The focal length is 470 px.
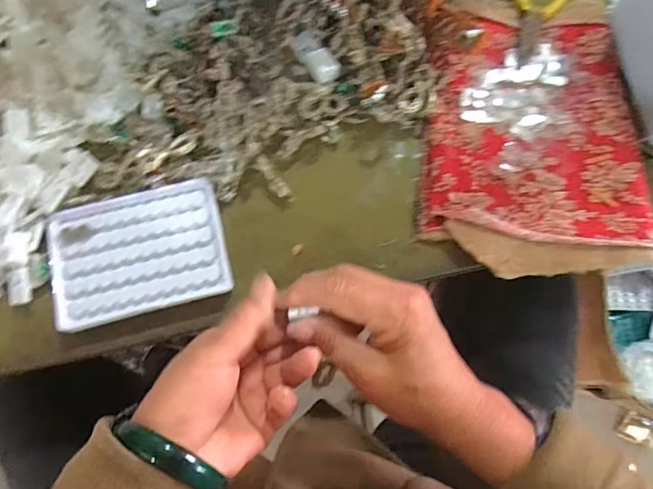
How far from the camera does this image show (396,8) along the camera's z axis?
0.354m

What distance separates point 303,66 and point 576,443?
33.3 cm

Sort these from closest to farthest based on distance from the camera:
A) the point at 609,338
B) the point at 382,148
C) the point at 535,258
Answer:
the point at 535,258, the point at 382,148, the point at 609,338

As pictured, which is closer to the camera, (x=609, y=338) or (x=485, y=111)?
(x=485, y=111)

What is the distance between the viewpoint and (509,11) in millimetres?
408

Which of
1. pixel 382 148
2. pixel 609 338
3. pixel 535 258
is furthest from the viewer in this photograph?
pixel 609 338

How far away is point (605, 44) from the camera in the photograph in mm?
394

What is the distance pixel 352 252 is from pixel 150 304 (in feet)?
0.530

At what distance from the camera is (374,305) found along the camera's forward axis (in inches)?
10.67

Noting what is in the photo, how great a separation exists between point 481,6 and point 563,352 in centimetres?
31.3

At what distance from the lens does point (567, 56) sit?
39.5 centimetres

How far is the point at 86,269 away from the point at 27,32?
206 millimetres

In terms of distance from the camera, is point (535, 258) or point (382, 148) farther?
point (382, 148)

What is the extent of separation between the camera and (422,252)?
0.378 meters

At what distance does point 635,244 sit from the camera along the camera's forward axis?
0.352 metres

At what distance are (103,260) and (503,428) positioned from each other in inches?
12.03

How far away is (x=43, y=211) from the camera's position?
36.8cm

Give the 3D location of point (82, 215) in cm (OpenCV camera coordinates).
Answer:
(-19.2, -2.3, 37.3)

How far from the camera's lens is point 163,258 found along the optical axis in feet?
1.207

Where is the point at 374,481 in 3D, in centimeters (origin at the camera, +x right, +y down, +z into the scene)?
(3.9, 19.1, 38.1)

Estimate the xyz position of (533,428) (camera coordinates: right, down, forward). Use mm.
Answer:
(123, 109, 281)
